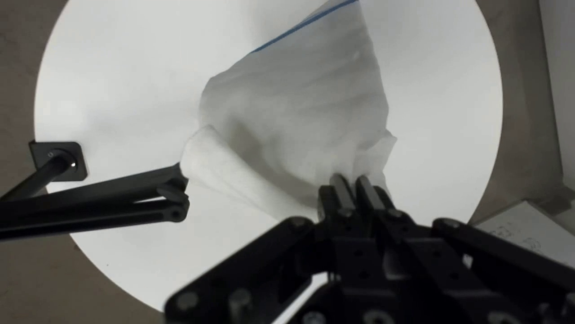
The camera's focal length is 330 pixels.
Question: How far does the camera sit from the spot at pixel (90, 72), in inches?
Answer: Roughly 21.8 inches from the viewpoint.

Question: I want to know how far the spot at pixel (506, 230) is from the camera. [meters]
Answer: Looks like 1.436 meters.

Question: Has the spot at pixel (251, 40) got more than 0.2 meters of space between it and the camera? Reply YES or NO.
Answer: YES

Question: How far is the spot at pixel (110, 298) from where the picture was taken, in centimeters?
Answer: Roughly 161.7 centimeters.

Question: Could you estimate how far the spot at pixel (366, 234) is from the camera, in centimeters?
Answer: It's roughly 12.1 centimeters from the lens.

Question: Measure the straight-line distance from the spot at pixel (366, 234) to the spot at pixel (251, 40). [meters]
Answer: 0.487 meters or so.

